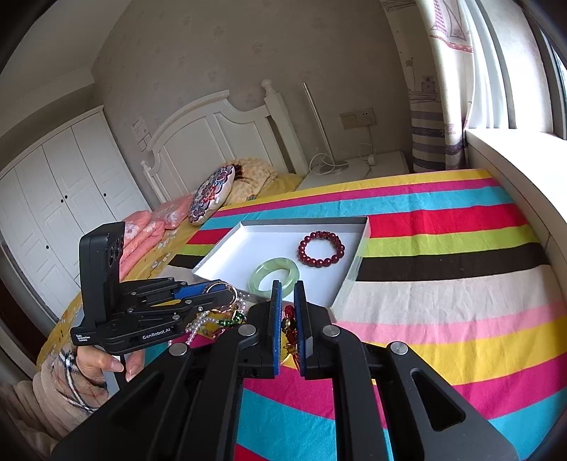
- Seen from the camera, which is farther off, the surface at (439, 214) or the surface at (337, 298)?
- The surface at (439, 214) is farther.
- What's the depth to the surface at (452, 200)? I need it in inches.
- I'd say 12.1 inches.
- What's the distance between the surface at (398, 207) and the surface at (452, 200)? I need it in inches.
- Straight line: 4.3 inches.
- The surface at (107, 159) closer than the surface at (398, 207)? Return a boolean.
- false
